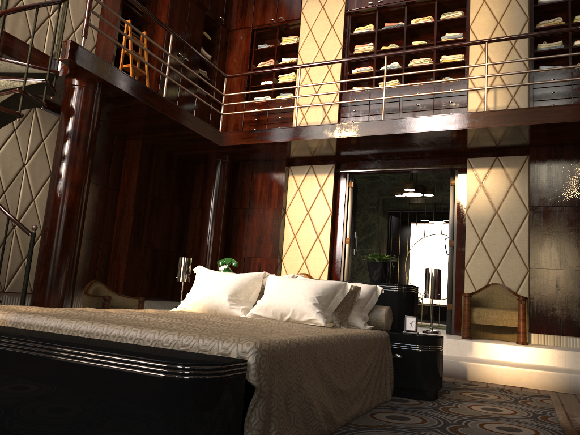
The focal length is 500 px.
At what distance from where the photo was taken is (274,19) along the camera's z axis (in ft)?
22.3

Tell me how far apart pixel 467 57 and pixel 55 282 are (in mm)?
4810

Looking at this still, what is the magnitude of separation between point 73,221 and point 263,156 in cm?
263

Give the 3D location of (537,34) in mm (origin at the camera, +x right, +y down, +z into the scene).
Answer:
(2268, -1676, 4608)

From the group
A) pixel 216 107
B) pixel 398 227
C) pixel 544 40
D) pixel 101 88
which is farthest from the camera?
pixel 398 227

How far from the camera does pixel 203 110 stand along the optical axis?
21.5 ft

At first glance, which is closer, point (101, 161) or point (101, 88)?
point (101, 88)

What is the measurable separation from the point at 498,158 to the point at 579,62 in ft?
4.73

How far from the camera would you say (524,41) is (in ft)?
17.5

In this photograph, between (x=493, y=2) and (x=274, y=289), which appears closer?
(x=274, y=289)

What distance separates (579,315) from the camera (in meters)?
4.61

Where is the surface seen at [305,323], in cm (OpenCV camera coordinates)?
(8, 56, 266)

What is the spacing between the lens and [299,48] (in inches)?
256

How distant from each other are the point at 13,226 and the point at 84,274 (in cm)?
97

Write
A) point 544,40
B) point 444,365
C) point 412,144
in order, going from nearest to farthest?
1. point 444,365
2. point 412,144
3. point 544,40

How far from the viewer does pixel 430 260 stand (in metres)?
7.21

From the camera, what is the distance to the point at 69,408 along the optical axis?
140cm

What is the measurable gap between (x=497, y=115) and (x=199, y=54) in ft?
10.3

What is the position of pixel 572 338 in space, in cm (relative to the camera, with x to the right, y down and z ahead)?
(260, 112, 462)

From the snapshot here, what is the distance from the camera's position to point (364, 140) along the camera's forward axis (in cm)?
523

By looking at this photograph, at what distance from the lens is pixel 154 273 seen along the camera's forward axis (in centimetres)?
600

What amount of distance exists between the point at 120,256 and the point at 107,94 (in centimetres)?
190
